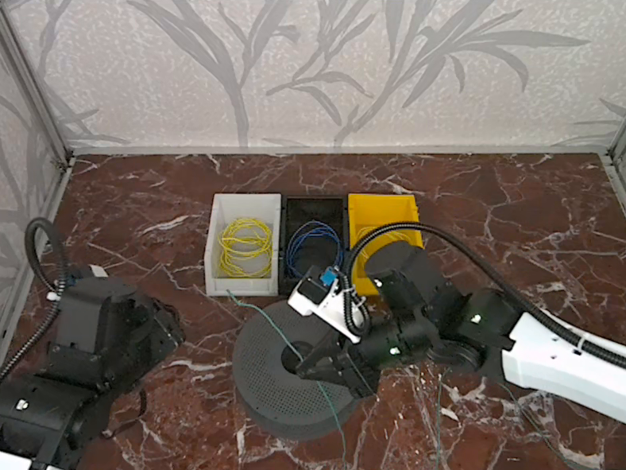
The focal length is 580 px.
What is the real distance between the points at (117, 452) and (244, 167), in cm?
58.7
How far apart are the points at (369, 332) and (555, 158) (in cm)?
77.2
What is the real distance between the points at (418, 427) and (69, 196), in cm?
79.2
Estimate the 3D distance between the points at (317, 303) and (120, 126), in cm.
75.2
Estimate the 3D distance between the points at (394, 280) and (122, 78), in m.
0.773
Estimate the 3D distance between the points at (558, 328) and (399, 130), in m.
0.769
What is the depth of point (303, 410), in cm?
82.3
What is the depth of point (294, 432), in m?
0.865
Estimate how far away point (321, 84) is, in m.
1.156
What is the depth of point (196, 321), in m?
0.987
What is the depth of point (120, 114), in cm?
120.4
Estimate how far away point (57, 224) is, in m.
1.120
